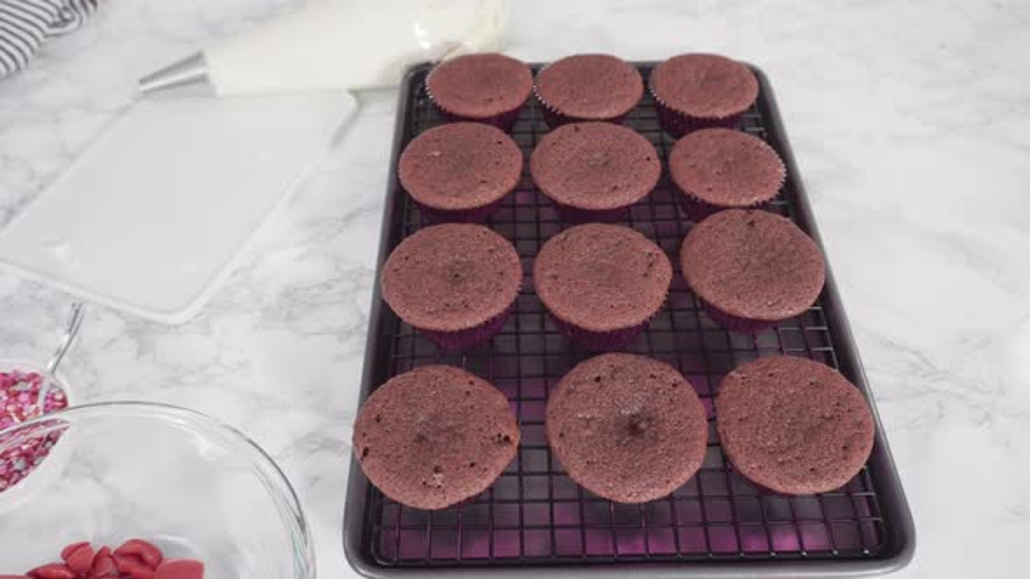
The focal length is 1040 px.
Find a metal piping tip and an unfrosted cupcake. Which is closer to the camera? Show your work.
Metal piping tip: pixel (177, 75), depth ≈ 62.5 cm
Unfrosted cupcake: pixel (435, 436), depth ≈ 44.6 cm
Depths: 44.6 < 62.5
Closer to the camera: unfrosted cupcake
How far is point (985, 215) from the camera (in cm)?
57.0
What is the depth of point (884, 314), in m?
0.527
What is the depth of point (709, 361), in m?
0.501
